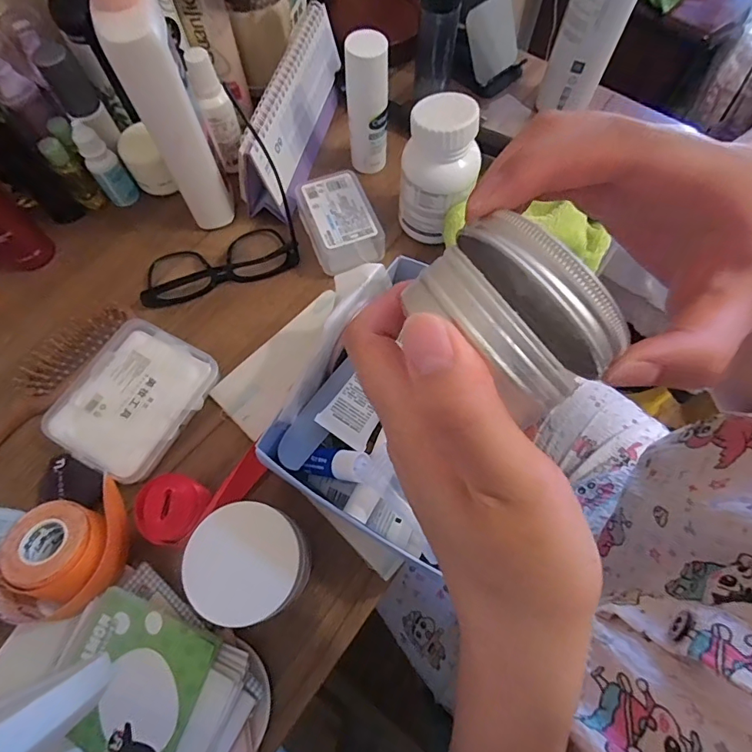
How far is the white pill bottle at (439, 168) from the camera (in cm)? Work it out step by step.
Endpoints: (445, 91), (436, 245)
Actual size: about 12.9 cm
Size in pixels = sqrt((445 - 436)^2 + (245 - 91)^2) = 154 px
Focal length: about 450 px
Depth = focal length * actual size / size in pixels = 450 * 12.9 / 154 = 37.7 cm
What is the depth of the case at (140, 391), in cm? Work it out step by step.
Endpoints: (178, 337), (82, 463)
Actual size: about 12.5 cm
Size in pixels = sqrt((178 - 82)^2 + (463 - 337)^2) = 158 px
Depth = focal length * actual size / size in pixels = 450 * 12.5 / 158 = 35.6 cm
